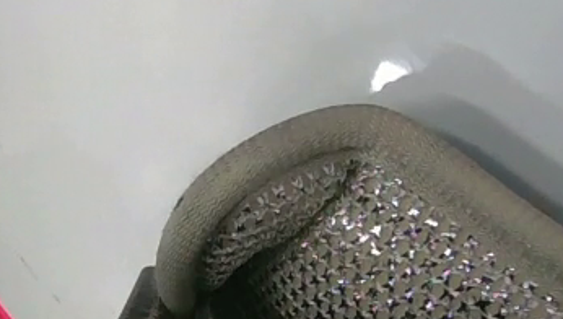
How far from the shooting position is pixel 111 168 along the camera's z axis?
0.164 m

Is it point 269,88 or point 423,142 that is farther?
point 269,88

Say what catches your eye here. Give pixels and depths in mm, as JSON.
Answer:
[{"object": "board", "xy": [142, 2], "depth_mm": 143}]

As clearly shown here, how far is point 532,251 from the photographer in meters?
0.097

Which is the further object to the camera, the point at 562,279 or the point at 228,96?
the point at 228,96

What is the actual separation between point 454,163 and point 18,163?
13.1 cm

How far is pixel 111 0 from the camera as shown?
0.149 metres

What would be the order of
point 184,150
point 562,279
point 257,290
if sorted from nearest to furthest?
point 562,279, point 257,290, point 184,150

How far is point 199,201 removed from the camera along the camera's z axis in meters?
0.109

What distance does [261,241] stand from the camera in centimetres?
11.4

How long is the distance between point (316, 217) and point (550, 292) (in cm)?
3.5

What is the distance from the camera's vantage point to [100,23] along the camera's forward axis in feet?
0.502

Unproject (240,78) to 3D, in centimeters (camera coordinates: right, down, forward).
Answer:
(-0.8, -1.5, 13.3)

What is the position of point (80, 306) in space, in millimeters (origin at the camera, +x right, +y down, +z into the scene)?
(-56, 41, 190)

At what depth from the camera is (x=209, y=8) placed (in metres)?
0.133

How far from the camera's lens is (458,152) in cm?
10.5
